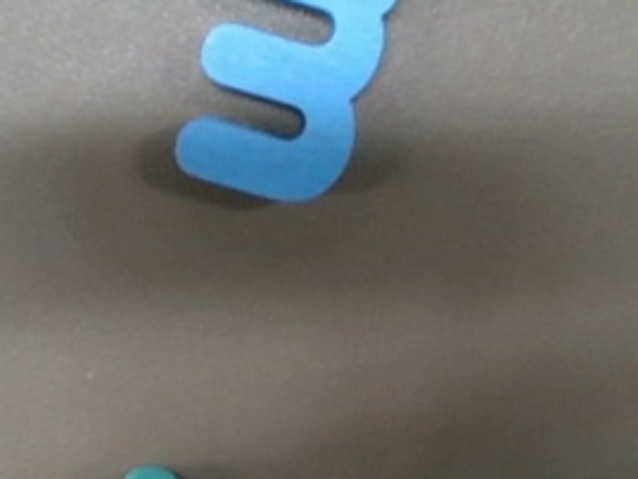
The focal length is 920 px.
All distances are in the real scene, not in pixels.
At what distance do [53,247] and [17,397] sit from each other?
0.082ft

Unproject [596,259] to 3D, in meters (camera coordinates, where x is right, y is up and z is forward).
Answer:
(0.043, -0.003, 0.146)

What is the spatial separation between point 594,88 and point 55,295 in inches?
3.44

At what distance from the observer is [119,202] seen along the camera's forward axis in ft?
0.451

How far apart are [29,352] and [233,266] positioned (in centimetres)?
3.5

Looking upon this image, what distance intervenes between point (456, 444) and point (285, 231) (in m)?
0.045

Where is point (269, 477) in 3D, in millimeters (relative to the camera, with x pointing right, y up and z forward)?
(-8, -39, 148)

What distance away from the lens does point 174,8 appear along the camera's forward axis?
0.133 meters

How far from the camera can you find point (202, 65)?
0.135 meters

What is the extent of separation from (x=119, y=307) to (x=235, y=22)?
46 mm

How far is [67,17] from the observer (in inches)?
5.18

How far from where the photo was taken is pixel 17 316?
5.47 inches

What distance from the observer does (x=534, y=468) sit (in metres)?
0.152

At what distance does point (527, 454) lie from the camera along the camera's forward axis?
0.152 metres

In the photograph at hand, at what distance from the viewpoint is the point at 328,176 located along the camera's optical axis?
13.4cm

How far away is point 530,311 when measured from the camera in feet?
0.482

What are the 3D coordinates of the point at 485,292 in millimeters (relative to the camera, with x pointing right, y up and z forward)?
(26, -8, 146)
